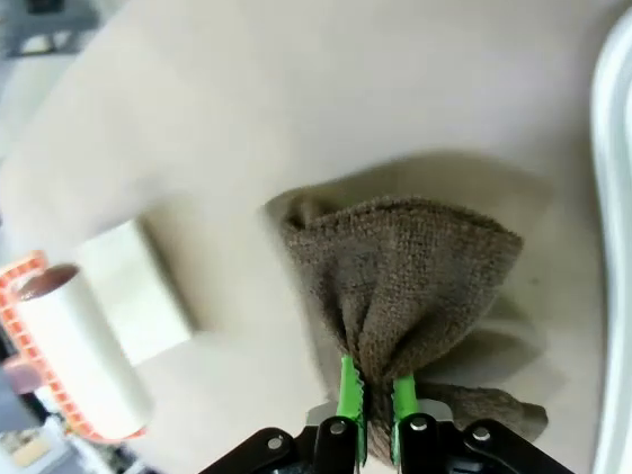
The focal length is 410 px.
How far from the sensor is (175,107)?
8.88 inches

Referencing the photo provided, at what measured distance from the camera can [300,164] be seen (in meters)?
0.197

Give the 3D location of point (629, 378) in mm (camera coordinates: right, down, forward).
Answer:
(134, 57, 130)

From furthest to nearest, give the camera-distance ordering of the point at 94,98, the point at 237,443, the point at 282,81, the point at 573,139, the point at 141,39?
the point at 237,443 > the point at 94,98 > the point at 141,39 > the point at 282,81 > the point at 573,139

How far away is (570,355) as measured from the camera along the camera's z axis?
156mm

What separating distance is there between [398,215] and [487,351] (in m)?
0.097

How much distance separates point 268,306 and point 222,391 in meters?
0.135

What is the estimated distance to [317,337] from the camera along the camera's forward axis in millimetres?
240

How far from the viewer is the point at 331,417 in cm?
10.8

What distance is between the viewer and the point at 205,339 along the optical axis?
31.5cm

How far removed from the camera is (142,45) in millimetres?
219

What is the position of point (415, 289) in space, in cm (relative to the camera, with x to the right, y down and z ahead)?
(3.2, 1.7, 12.9)

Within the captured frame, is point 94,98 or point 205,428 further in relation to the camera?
point 205,428

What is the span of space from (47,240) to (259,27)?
0.421 m

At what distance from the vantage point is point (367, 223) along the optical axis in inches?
5.15

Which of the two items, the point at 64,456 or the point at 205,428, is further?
the point at 64,456

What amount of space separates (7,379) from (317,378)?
0.193 meters

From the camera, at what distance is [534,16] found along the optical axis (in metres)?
0.116

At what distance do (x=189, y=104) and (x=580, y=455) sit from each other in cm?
29.4

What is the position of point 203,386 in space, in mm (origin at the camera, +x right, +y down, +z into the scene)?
(-105, 139, 356)

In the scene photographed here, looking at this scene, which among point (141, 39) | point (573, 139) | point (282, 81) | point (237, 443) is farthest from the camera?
point (237, 443)

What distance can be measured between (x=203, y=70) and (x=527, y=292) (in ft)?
0.632

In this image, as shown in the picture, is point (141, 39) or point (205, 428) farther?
point (205, 428)
